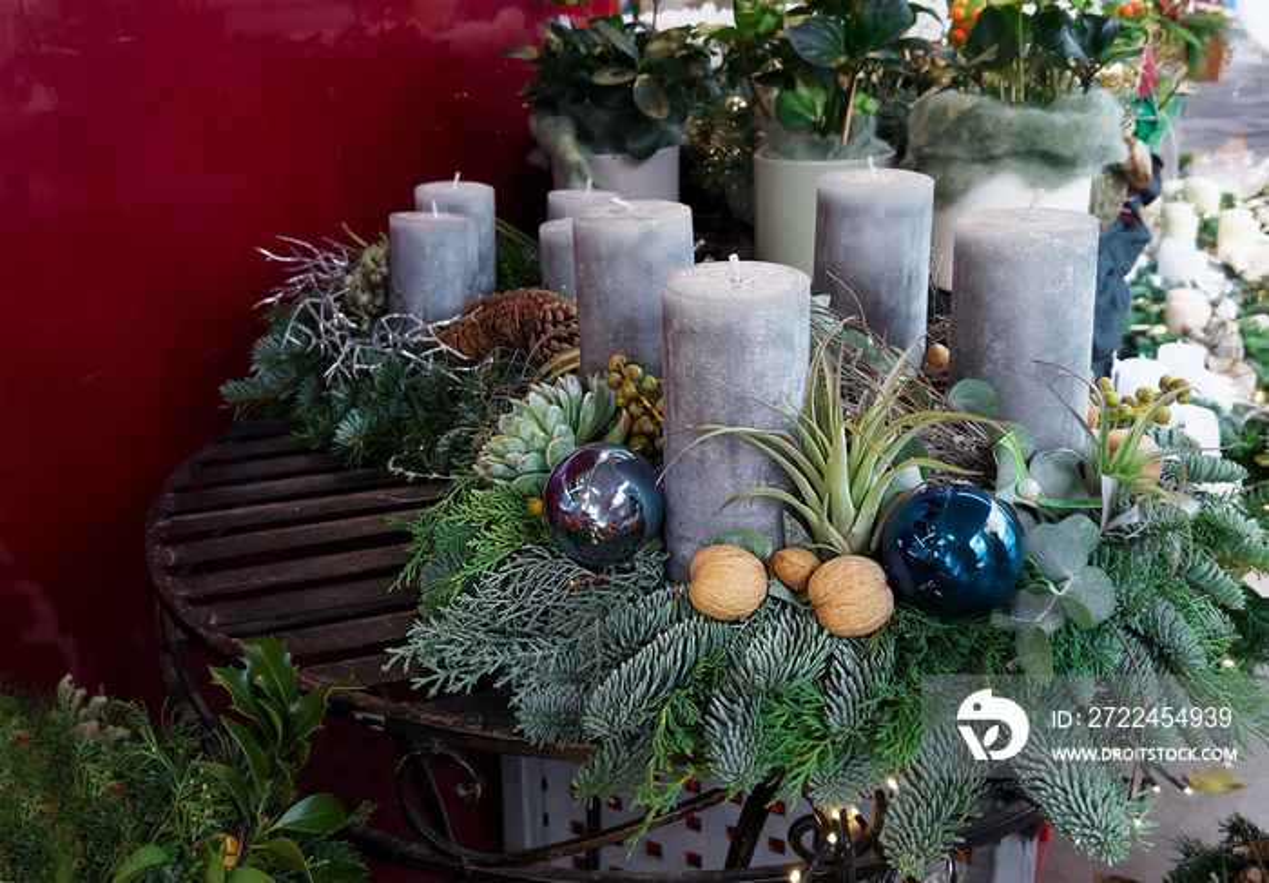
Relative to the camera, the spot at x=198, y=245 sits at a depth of 126 cm.
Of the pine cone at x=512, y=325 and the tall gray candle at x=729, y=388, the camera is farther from the pine cone.
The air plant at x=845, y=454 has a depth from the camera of 81 cm.
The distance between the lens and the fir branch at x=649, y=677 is 79 cm.
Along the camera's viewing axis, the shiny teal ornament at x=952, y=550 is 78 cm out.
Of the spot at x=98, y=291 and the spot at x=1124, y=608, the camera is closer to the spot at x=1124, y=608.
